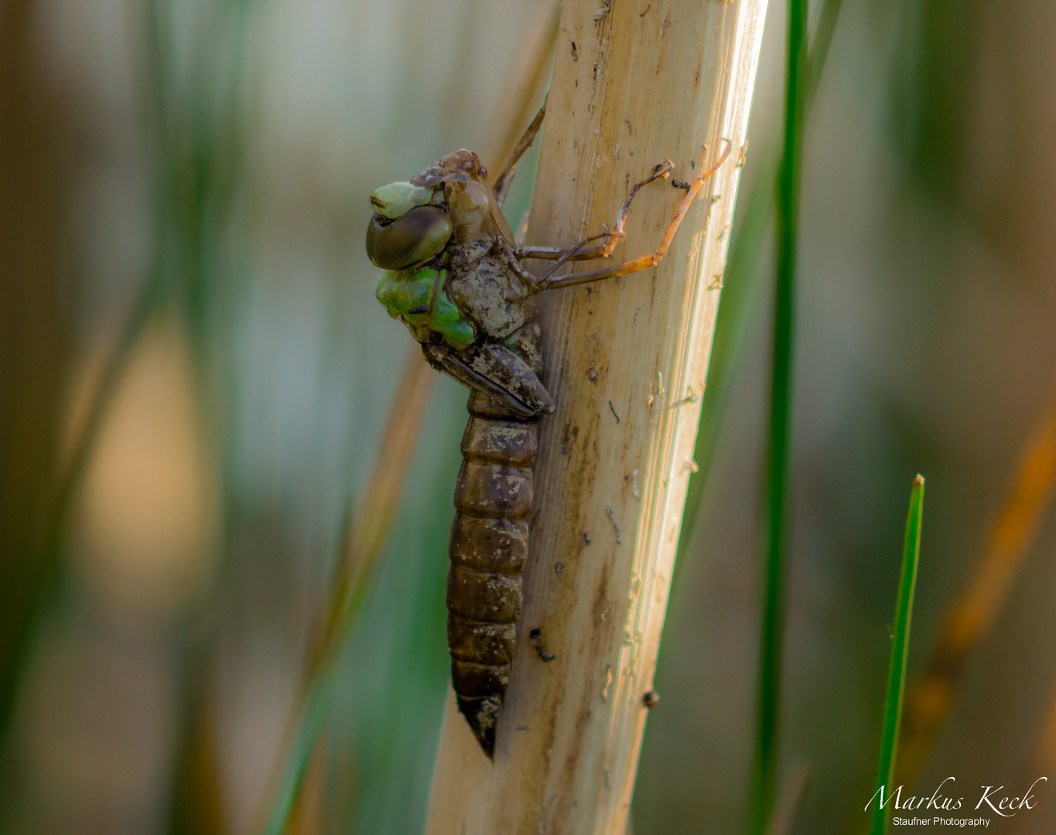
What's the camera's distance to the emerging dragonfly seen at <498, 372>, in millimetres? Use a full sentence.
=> The emerging dragonfly seen at <498, 372> lies at roughly 71 mm from the camera.
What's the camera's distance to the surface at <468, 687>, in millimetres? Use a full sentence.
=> The surface at <468, 687> lies at roughly 64 mm from the camera.
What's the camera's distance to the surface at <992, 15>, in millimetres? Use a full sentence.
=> The surface at <992, 15> lies at roughly 86 mm from the camera.
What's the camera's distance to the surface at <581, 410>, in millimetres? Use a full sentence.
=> The surface at <581, 410> lies at roughly 63 mm from the camera.
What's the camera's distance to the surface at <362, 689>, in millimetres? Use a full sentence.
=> The surface at <362, 689> lies at roughly 92 mm from the camera.
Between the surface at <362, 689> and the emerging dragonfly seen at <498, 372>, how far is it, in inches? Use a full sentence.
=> The straight-line distance between the emerging dragonfly seen at <498, 372> and the surface at <362, 689> is 1.5 in.
